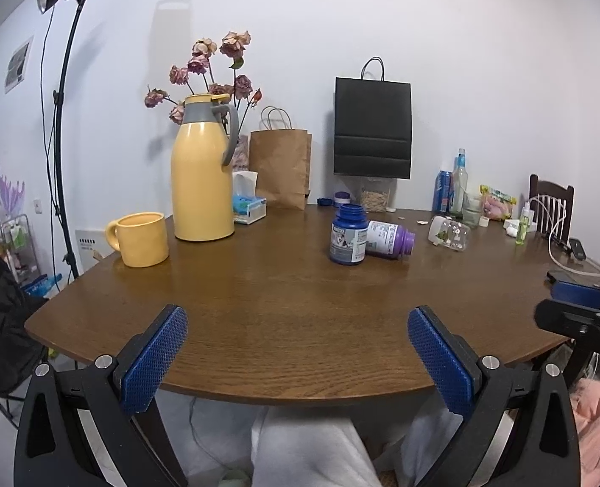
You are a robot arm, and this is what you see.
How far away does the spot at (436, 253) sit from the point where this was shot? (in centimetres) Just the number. 50.9
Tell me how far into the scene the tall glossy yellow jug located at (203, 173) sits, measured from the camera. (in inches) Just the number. 18.5
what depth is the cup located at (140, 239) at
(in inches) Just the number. 14.7
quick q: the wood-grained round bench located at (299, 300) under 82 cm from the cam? Yes.
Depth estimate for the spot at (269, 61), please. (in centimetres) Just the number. 75.2
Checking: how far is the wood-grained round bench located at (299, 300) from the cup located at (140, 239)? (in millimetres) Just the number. 275
